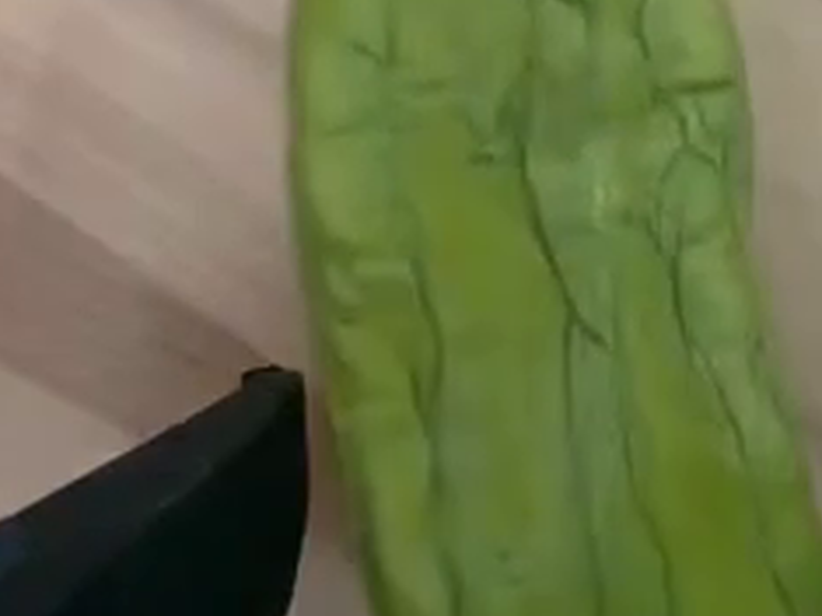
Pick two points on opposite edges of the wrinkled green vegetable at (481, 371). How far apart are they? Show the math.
Actual span ≈ 3.8 cm
Opposite edges: (331, 402), (760, 315)
Apparent span = √((760 - 331)² + (402 - 315)²) = 438 px
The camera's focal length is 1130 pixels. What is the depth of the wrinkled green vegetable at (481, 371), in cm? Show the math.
Distance = focal length · actual span / apparent span = 1130 · 3.8 / 438 = 9.8 cm
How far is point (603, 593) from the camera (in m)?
0.097
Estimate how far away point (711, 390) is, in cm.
9.9
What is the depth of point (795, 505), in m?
0.100
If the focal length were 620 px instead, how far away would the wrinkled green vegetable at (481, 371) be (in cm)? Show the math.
Distance = focal length · actual span / apparent span = 620 · 3.8 / 438 = 5.4 cm
